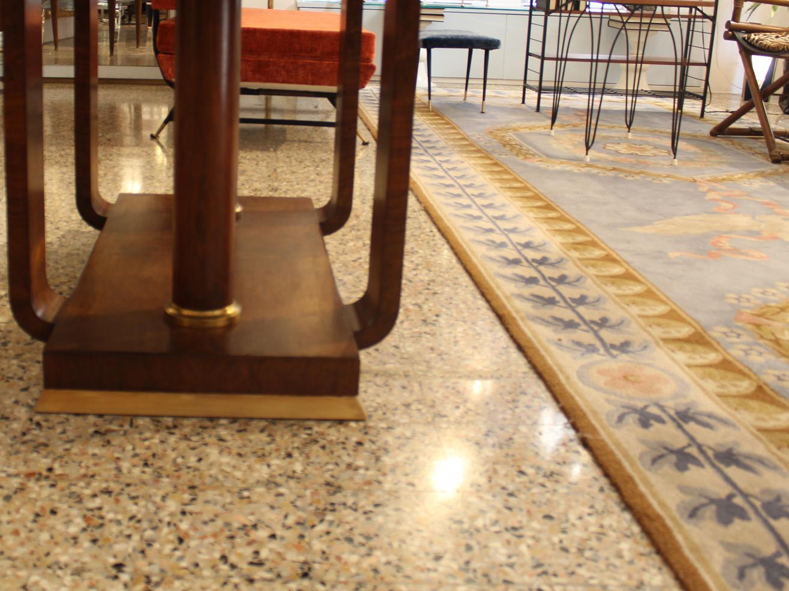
distance from camera to the table pedestal column located at 205,154 = 5.7 feet
the curved wooden table leg located at 23,148 camera depth = 5.3 feet
the table pedestal column located at 205,154 → the curved wooden table leg located at 23,148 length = 0.9 feet
depth to the table base platform located at 198,405 = 5.6 feet
camera-to-point 208,275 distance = 5.9 feet
